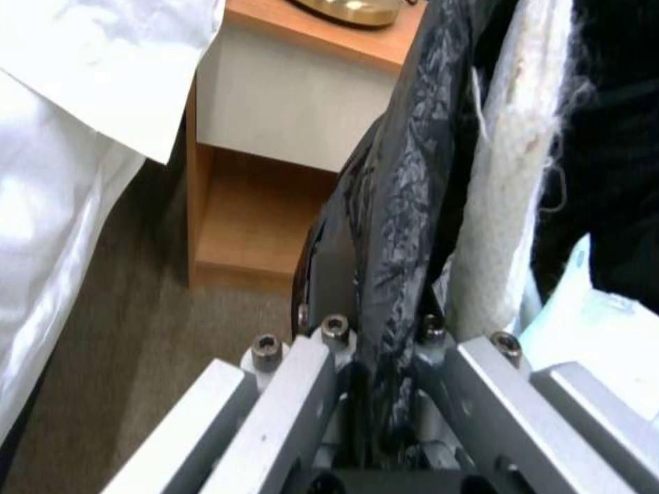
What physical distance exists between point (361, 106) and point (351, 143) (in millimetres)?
49

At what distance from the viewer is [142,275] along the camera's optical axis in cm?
65.9

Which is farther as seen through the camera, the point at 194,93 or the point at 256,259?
the point at 256,259

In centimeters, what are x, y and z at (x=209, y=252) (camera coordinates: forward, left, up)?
(65.7, 23.3, -0.7)

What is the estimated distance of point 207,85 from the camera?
44.6cm

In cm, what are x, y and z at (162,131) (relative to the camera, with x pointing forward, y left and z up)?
(23.4, 11.5, 6.0)

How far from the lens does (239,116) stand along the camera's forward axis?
477 mm

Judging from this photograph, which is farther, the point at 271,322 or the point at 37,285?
the point at 271,322

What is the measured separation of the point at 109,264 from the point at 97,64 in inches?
21.57

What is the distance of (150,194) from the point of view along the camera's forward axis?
2.507 feet

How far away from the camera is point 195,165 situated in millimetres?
512

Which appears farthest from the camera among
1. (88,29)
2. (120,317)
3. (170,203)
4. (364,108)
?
(170,203)

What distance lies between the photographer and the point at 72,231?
23.8 centimetres

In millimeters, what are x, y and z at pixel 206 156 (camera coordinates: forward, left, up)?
(620, 225, 124)

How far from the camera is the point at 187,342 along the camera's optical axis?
620 millimetres

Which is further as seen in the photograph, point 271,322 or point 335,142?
point 271,322

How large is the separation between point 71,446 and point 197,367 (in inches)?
7.48

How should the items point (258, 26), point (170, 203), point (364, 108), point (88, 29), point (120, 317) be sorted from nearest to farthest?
point (88, 29) → point (258, 26) → point (364, 108) → point (120, 317) → point (170, 203)

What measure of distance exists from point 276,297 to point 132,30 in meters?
0.55

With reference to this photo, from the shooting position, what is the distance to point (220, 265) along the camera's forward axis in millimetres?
658

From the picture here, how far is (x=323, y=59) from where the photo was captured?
0.44 metres

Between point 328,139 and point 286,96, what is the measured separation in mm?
81

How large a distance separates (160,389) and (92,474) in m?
0.12
